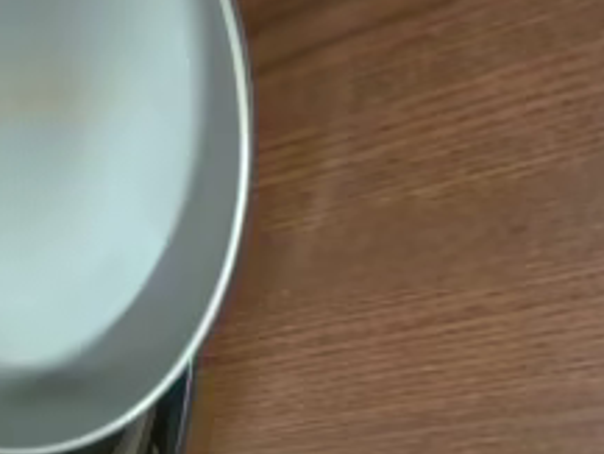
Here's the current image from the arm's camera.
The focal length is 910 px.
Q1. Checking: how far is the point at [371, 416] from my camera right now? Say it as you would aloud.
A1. two hundred forty-three millimetres

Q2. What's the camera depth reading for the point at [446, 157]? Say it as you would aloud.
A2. two hundred twenty-three millimetres

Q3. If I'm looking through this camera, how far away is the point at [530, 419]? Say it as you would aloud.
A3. two hundred thirty-four millimetres

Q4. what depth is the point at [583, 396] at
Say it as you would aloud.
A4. two hundred twenty-nine millimetres

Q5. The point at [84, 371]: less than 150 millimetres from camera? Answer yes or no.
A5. no

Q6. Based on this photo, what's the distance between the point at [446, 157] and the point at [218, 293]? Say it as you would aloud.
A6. sixty-four millimetres

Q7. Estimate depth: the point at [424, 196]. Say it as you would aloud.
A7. two hundred twenty-seven millimetres

